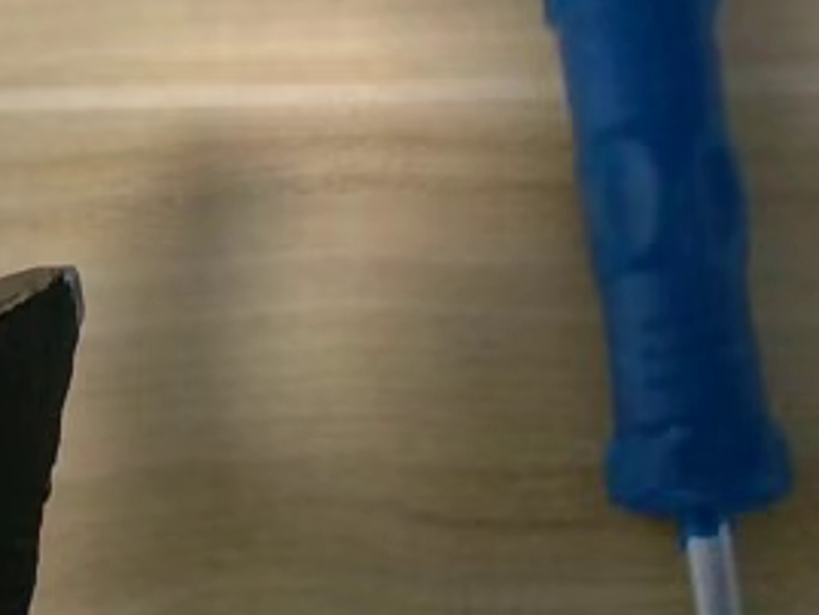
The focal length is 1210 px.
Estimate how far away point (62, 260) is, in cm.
14.1
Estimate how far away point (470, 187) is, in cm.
13.8
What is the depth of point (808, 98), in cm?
13.9
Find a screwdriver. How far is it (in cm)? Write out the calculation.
Pixel: (698, 455)
Edges: (609, 355), (754, 337)
Size in pixels = sqrt((754 - 609)^2 + (355 - 337)^2) = 146 px
Real size: about 1.4 cm
Distance = focal length * real size / size in pixels = 1210 * 1.4 / 146 = 11.6 cm
